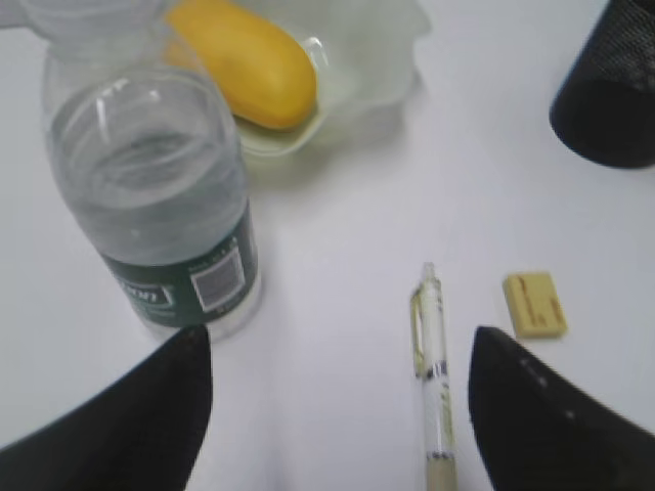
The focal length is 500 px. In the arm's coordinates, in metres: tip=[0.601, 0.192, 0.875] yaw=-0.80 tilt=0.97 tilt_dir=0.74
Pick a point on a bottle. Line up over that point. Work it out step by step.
Bottle: pixel (155, 195)
Where the gripper would land: (319, 449)
Gap right in the picture ~ -0.054 m
Gap up in the picture ~ 0.051 m
Picture right, in the arm's axes = (cos(yaw), sin(yaw)) = (cos(-0.80), sin(-0.80)) = (0.697, -0.717)
Picture up, in the arm's axes = (-sin(yaw), cos(yaw)) = (0.717, 0.697)
Move = gap right * picture right + gap up * picture up = -0.054 * (0.697, -0.717) + 0.051 * (0.717, 0.697) = (-0.001, 0.074) m
New position = tip + move = (0.601, 0.192) + (-0.001, 0.074) = (0.600, 0.266) m
Distance to move = sqrt((-0.001)**2 + 0.074**2) = 0.074 m
Lined up already (within 0.02 m)? 0.074 >= 0.02, so no
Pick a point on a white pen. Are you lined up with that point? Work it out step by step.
White pen: pixel (432, 380)
Where the gripper would land: (319, 449)
Gap right in the picture ~ 0.048 m
Gap up in the picture ~ 0.027 m
Picture right, in the arm's axes = (cos(yaw), sin(yaw)) = (cos(-0.80), sin(-0.80)) = (0.697, -0.717)
Picture up, in the arm's axes = (-sin(yaw), cos(yaw)) = (0.717, 0.697)
Move = gap right * picture right + gap up * picture up = 0.048 * (0.697, -0.717) + 0.027 * (0.717, 0.697) = (0.053, -0.016) m
New position = tip + move = (0.601, 0.192) + (0.053, -0.016) = (0.654, 0.176) m
Distance to move = sqrt(0.053**2 + (-0.016)**2) = 0.055 m
Lined up (within 0.02 m)? 0.055 >= 0.02, so no
